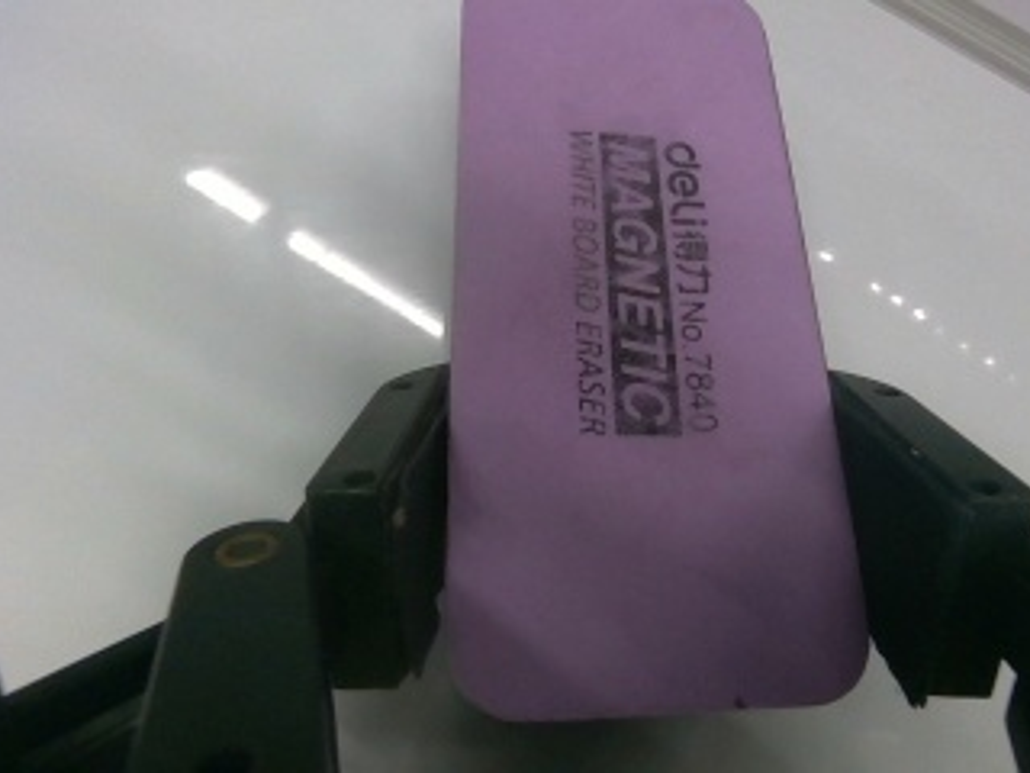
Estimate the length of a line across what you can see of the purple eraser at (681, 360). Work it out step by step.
Physical span ≈ 4.5 cm
Edge pixels: (452, 360), (822, 360)
Apparent span = 822 - 452 = 370 px
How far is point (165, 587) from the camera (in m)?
0.10
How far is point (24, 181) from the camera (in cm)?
11.4
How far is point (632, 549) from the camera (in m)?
0.08
